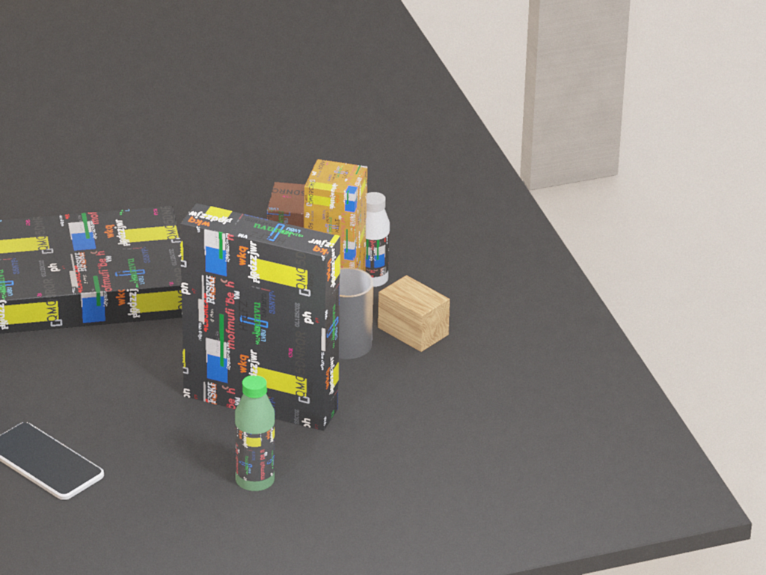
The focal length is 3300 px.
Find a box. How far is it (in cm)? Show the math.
Pixel: (260, 313)
Edge pixels: (182, 315), (339, 317)
Size in pixels = √((339 - 182)² + (317 - 315)²) = 157 px
Real size ≈ 20.8 cm
Depth = focal length · real size / size in pixels = 3300 · 20.8 / 157 = 437.2 cm
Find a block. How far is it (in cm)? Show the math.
Pixel: (414, 313)
Edge pixels: (378, 293), (448, 332)
Size in pixels = √((448 - 378)² + (332 - 293)²) = 80 px
Real size ≈ 10.8 cm
Depth = focal length · real size / size in pixels = 3300 · 10.8 / 80 = 445.5 cm
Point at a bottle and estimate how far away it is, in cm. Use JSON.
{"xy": [377, 239], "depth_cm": 452.0}
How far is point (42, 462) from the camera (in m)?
4.220
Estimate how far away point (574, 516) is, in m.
4.165
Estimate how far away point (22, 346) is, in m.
4.436
